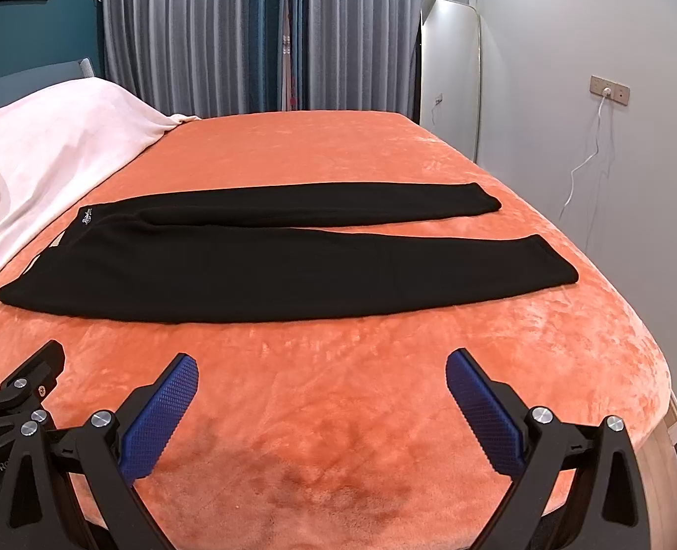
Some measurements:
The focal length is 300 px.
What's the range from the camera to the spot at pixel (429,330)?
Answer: About 0.295 metres.
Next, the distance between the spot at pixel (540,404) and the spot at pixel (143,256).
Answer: Best guess: 0.501 metres.
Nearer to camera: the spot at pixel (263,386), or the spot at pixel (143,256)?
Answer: the spot at pixel (263,386)
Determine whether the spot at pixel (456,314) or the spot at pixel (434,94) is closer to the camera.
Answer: The spot at pixel (456,314), it seems.
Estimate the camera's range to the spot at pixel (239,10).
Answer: I'd say 1.336 metres.
